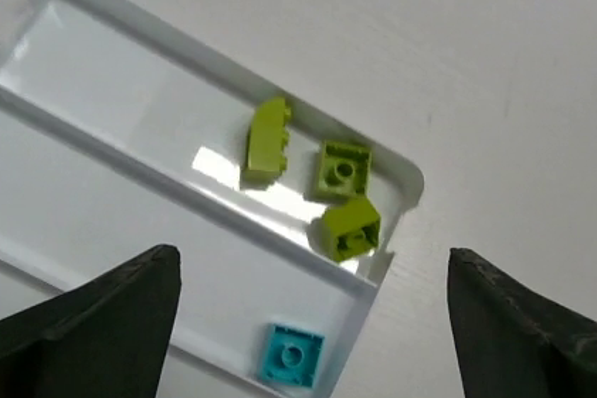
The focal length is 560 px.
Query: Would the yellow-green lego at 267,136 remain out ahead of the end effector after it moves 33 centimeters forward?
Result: No
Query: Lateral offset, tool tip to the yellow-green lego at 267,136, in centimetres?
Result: About 3.4 centimeters to the left.
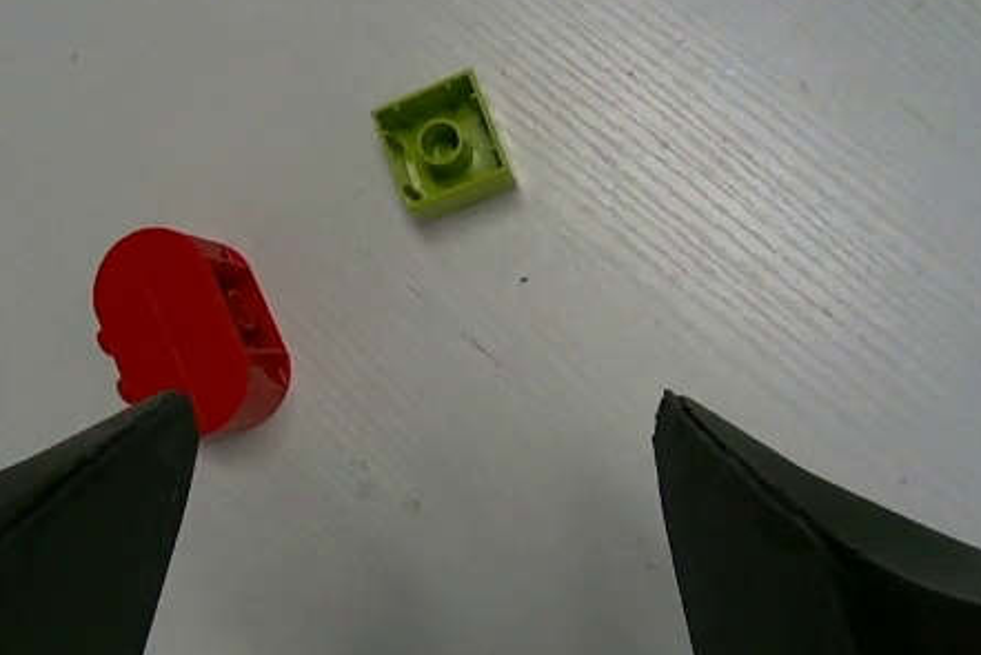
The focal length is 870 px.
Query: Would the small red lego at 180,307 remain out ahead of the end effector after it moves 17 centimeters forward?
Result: No
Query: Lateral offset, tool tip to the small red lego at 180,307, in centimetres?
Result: About 7.4 centimeters to the left.
